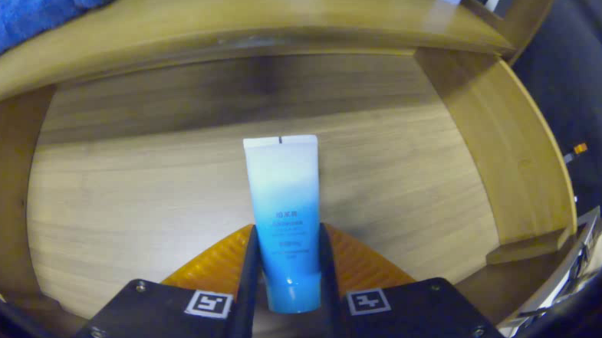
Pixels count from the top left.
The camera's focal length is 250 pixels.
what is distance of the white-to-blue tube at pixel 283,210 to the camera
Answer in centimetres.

approximately 12.3 centimetres

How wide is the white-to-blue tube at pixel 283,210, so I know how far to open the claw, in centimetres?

approximately 3.4 centimetres

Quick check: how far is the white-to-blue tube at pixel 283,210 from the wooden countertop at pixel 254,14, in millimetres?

approximately 125 millimetres

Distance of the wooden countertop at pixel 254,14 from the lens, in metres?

approximately 0.128 metres

